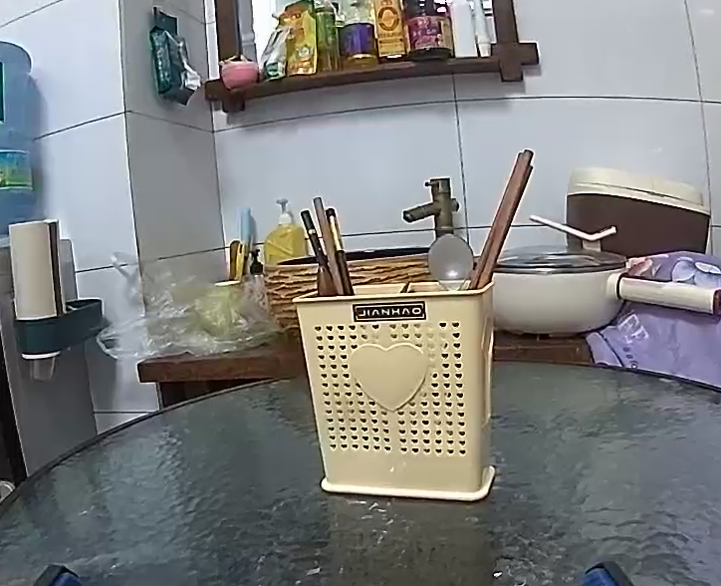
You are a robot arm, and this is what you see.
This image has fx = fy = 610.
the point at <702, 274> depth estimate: 866mm
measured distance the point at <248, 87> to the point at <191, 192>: 284mm
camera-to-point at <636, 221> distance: 1087mm
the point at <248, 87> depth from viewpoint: 1372mm
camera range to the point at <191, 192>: 1356mm
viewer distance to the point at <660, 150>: 1290mm
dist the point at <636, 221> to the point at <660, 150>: 333mm
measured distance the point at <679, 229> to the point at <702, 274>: 254mm
